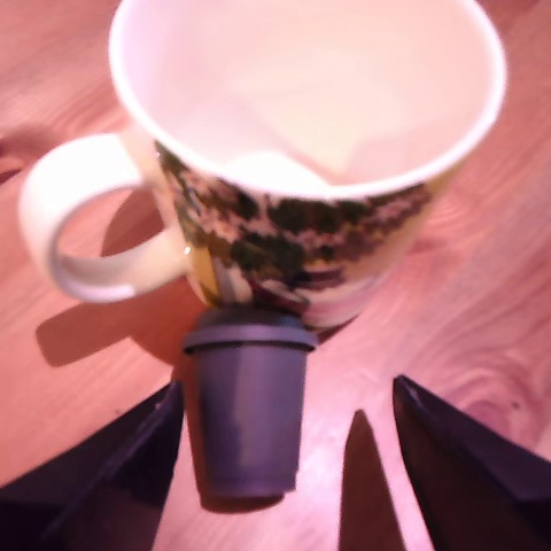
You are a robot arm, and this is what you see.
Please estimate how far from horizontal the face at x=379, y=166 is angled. 85°.
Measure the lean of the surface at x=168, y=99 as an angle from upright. 2°.
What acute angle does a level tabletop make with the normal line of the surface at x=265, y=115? 1°.
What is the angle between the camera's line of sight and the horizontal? 61°.
